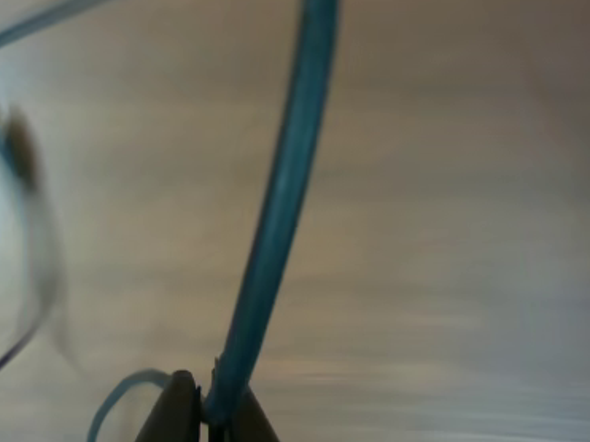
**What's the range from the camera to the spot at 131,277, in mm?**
Estimated at 271 millimetres.

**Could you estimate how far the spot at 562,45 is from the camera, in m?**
It's roughly 0.289 metres from the lens.

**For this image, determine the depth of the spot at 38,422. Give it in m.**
Approximately 0.271 metres.

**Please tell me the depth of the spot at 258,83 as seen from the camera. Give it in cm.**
The depth is 27.2 centimetres.

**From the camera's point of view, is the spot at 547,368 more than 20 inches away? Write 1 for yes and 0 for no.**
0

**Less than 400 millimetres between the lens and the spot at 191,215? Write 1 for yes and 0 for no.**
1

